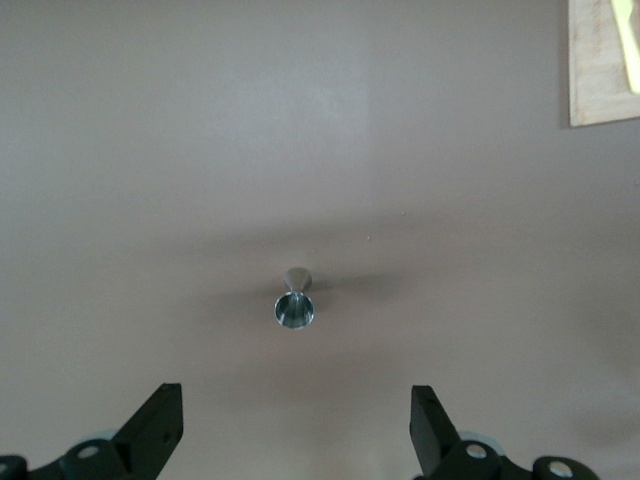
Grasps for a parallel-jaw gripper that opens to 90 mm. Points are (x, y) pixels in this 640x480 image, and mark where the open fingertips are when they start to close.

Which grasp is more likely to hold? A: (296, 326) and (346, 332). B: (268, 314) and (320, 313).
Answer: B

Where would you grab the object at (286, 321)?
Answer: [[268, 300], [321, 304]]

